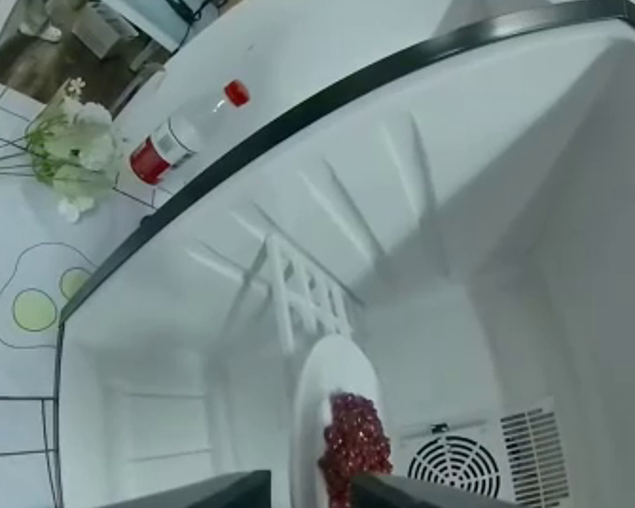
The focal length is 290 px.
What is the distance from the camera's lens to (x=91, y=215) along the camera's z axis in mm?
322

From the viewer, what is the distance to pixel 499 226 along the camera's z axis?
0.185 metres

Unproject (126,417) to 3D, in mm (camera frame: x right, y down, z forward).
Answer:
(-176, 138, 198)

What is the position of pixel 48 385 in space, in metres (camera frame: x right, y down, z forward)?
(-0.260, 0.107, 0.190)

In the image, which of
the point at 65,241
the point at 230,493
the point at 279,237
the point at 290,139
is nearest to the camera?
the point at 230,493

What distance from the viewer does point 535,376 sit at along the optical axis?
192mm

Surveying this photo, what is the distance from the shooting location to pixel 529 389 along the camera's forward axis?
18.9cm

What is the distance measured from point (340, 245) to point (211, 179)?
0.274 ft

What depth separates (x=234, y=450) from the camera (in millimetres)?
249

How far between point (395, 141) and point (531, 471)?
25.6 cm

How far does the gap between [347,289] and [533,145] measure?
0.158 metres

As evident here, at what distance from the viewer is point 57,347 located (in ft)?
0.655

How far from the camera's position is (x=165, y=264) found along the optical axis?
161mm

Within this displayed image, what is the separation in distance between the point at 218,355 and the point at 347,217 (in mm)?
218

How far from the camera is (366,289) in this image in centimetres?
23.7

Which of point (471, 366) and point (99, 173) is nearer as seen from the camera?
point (471, 366)

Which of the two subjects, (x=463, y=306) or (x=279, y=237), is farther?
(x=463, y=306)

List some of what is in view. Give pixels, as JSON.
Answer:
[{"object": "red food", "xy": [351, 444]}]
